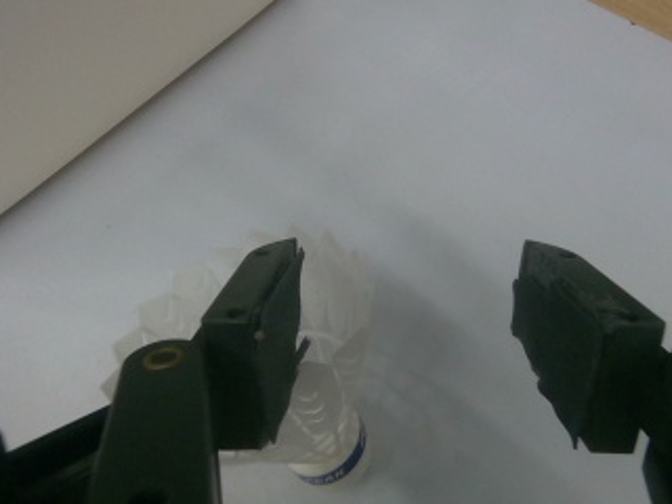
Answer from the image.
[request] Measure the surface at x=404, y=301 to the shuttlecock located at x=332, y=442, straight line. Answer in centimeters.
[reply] About 7.1 centimeters
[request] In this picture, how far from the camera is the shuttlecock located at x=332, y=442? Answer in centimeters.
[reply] About 12.3 centimeters
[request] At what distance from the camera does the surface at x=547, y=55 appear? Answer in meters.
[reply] About 0.231 meters
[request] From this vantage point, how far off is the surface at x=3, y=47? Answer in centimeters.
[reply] About 14.6 centimeters
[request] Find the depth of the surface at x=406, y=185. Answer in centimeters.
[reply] About 20.0 centimeters
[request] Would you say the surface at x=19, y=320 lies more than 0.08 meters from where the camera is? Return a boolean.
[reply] True
